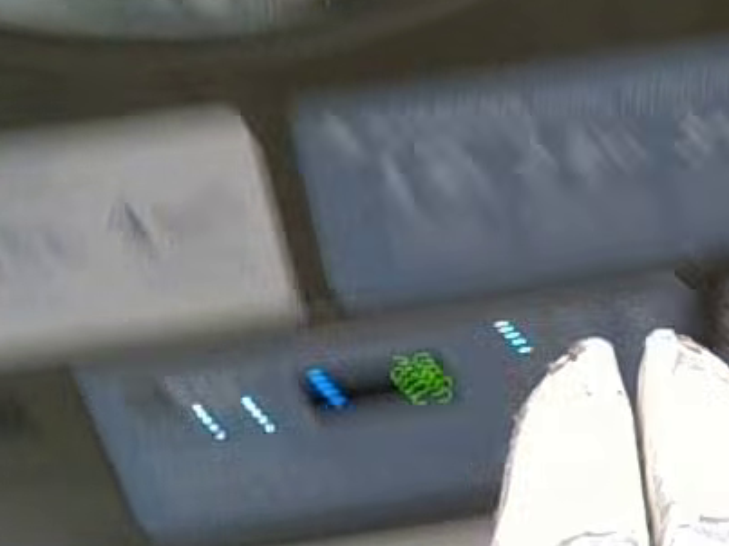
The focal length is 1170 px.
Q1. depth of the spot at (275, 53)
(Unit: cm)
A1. The spot at (275, 53) appears at a camera distance of 46.7 cm.

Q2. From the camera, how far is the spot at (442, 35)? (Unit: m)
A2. Measured from the camera, the spot at (442, 35) is 0.465 m away.

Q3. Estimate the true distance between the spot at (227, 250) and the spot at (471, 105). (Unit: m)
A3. As the crow flies, the spot at (227, 250) to the spot at (471, 105) is 0.118 m.

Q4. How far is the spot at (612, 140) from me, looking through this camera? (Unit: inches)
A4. In camera coordinates, the spot at (612, 140) has a depth of 19.3 in.

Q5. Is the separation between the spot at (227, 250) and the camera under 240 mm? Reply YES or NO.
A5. NO

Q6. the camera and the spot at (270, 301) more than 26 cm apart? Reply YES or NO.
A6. YES

